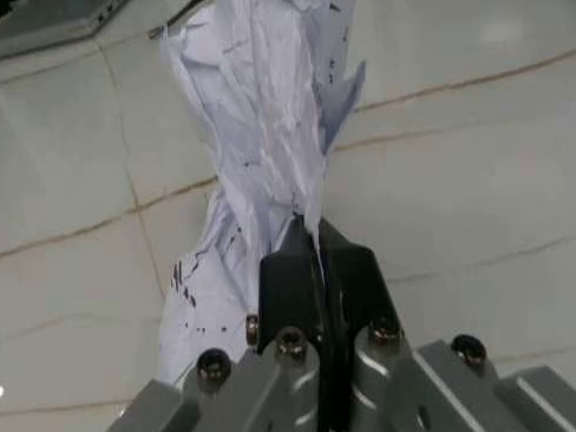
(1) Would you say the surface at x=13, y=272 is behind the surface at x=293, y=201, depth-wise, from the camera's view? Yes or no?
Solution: yes
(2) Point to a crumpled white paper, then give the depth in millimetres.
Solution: x=261, y=80, 141 millimeters
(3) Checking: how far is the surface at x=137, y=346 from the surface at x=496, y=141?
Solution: 206 millimeters
